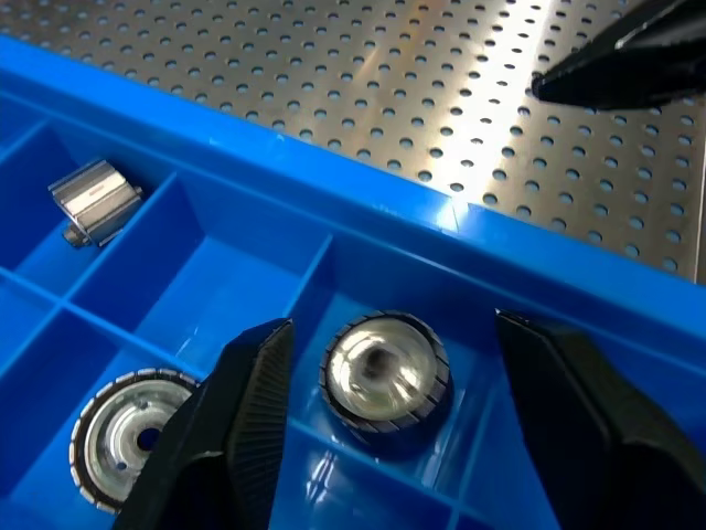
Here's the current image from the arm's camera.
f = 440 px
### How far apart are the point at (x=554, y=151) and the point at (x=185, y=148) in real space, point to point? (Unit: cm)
Just about 18.4 centimetres.

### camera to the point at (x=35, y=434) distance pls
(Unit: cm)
13.8 centimetres from the camera.

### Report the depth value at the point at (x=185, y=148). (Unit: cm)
Roughly 13.2 centimetres.

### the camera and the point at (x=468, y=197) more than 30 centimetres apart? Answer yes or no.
No.

